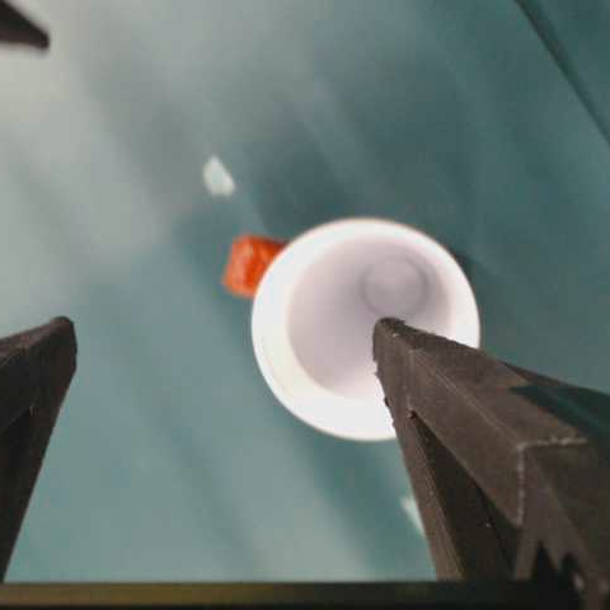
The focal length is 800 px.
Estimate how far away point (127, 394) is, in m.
0.40
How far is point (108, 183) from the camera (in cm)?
39.4
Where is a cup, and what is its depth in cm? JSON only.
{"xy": [355, 272], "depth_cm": 35.0}
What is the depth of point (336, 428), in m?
0.29
